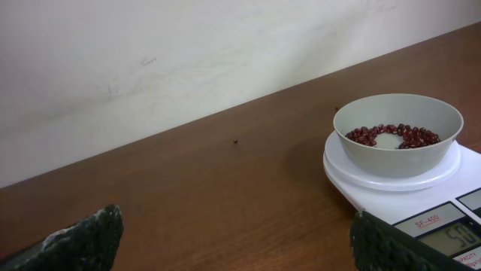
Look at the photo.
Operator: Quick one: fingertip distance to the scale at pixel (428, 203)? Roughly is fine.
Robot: 24 cm in a straight line.
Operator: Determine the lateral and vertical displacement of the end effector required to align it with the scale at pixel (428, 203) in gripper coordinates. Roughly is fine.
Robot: It's 18 cm to the right and 9 cm down.
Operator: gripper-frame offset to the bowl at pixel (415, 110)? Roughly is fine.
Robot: In the end effector's own frame, reaching the bowl at pixel (415, 110) takes a move of 21 cm to the right, 3 cm down and 21 cm forward.
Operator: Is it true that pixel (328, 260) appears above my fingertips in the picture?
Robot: No.
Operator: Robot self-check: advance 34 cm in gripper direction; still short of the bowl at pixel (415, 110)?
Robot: No
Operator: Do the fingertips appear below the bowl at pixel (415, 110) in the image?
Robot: Yes.
